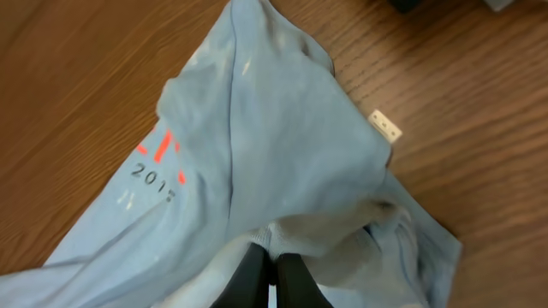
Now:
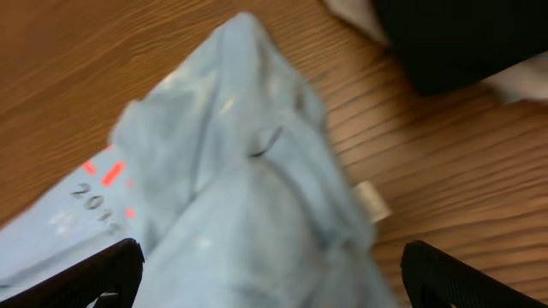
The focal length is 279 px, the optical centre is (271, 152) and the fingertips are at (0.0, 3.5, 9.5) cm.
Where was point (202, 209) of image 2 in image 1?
[242, 152]
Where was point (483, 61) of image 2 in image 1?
out of view
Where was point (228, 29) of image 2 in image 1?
[236, 2]
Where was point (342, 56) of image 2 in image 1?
[339, 6]
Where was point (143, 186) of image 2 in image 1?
[188, 146]
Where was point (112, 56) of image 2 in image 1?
[142, 53]
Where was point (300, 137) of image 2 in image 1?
[312, 76]
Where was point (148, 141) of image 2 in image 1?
[186, 108]
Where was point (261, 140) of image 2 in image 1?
[279, 87]
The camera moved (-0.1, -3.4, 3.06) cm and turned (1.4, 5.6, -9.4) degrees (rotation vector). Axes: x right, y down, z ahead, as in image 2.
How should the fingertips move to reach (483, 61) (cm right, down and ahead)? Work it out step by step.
In image 1: out of view, so can't triangulate
Depth by eye ≈ 10.3 cm
Right of the camera = (x − centre x) × depth / focal length = (483 − 271) × 10.3 / 279 = 7.8 cm
Down from the camera = (y − centre y) × depth / focal length = (61 − 152) × 10.3 / 279 = -3.4 cm
Offset = (right, down, depth) − fingertips = (7.8, -3.4, 10.3) − (0.0, 3.5, 9.5) = (7.8, -6.9, 0.8) cm
Between the fingers? no
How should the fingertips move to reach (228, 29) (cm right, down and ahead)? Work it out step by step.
In image 1: (236, 2)
Lens distortion: small
Corrected for the turn = (236, 2) rotated by (-1.4, -5.6, 9.4) degrees = (233, 3)
Disparity in y = 3 − 29 = -26 px
Pixels from centre = 3 − 152 = -149 px
Depth = (focal length × move down − pixels from centre × move ahead) / disparity = (279 × (-3.4) − (-149) × 3.06) / (-26) = (-948.6 − (-455.94)) / (-26) = -492.66 / (-26) = 18.9 cm
Right of the camera = (x − centre x) × depth / focal length = (228 − 271) × 18.9 / 279 = -2.9 cm
Down from the camera = (y − centre y) × depth / focal length = (29 − 152) × 18.9 / 279 = -8.3 cm
Offset = (right, down, depth) − fingertips = (-2.9, -8.3, 18.9) − (0.0, 3.5, 9.5) = (-2.9, -11.8, 9.4) cm
Between the fingers? no
